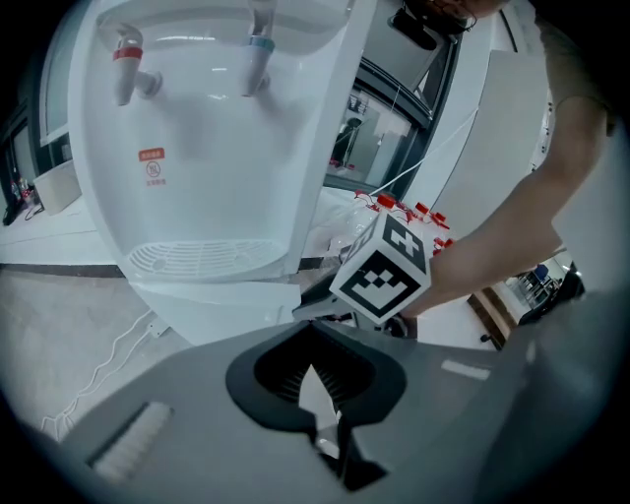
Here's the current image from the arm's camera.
### I'd like the distance from the camera to the surface at (356, 188).
It's 95.8 centimetres away.

### What is the distance between the camera and the surface at (284, 252)?
23.2 centimetres, roughly.

### Estimate the distance that separates the surface at (387, 271) and the surface at (433, 188).
About 115.6 centimetres, straight-line.

